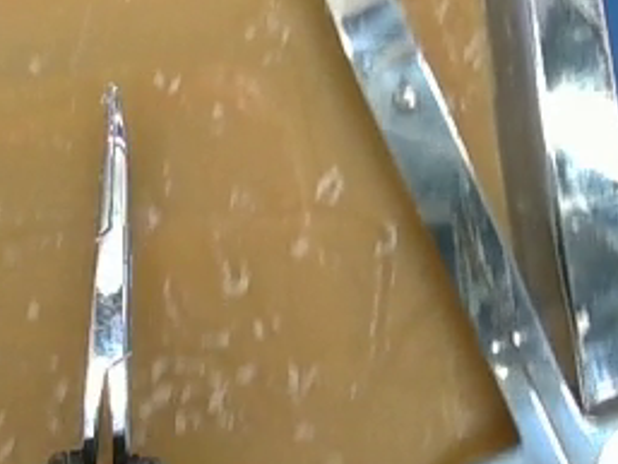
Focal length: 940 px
* **estimated 3D distance, the spot at (595, 186) to the spot at (54, 162) (meters):** 0.088
* **distance from camera to the spot at (587, 188) (meters):** 0.161
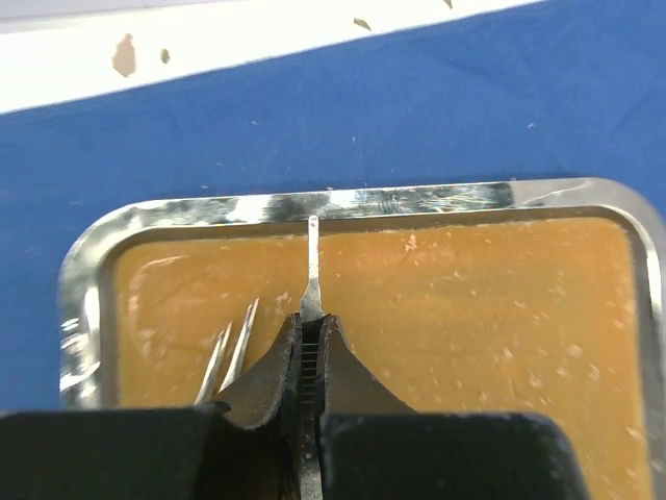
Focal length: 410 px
* **estimated 3D distance, the spot at (470, 348) to the spot at (132, 179) (meters):** 0.164
* **distance from camera to the spot at (216, 103) (meters):** 0.179
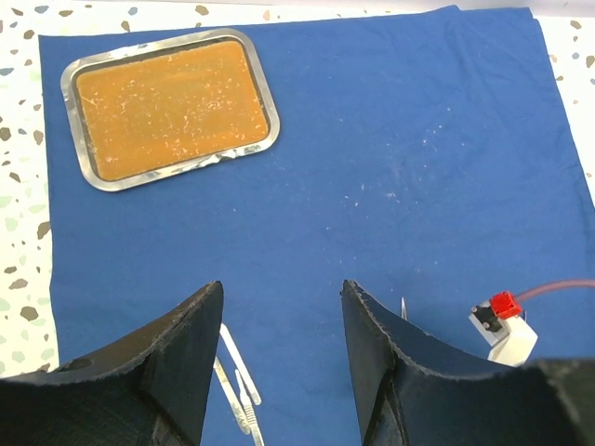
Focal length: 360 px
* **estimated 3D distance, the spot at (317, 360) to the spot at (162, 272) (meters):** 0.222
* **distance from camera to the spot at (124, 410) (meters):** 0.062
